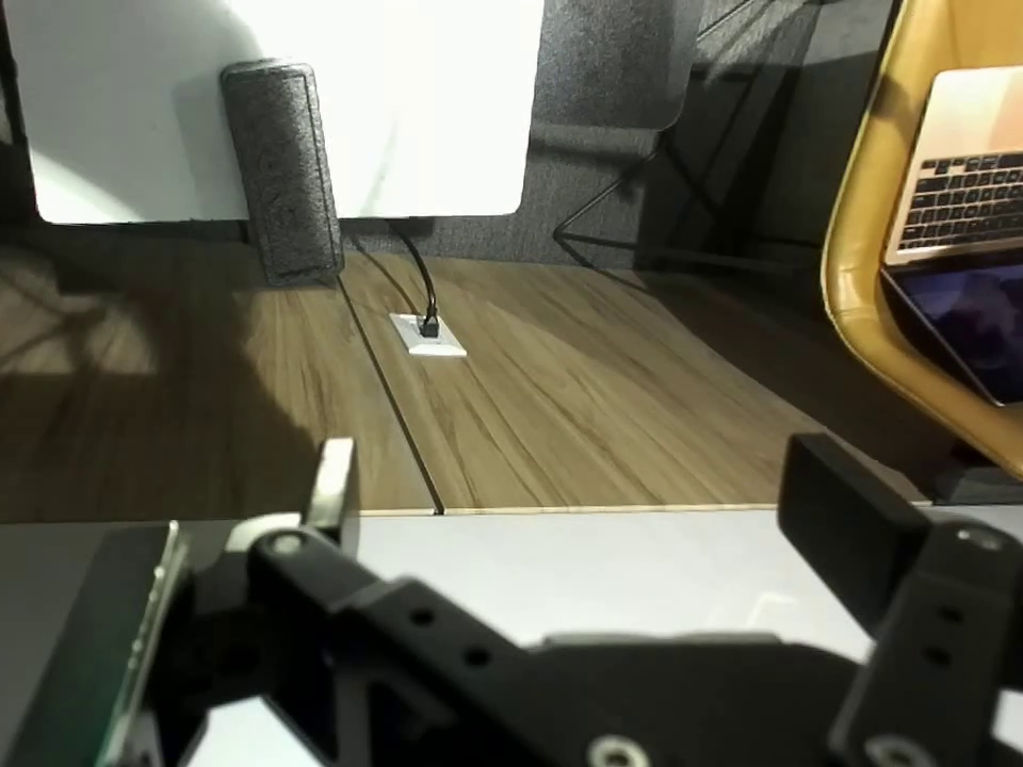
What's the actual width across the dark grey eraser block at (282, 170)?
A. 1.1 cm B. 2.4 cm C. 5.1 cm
C
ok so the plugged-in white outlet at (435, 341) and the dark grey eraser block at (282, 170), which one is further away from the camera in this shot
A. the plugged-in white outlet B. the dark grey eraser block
A
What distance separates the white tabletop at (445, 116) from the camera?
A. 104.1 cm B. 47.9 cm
B
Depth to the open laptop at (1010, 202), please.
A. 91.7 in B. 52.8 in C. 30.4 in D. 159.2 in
C
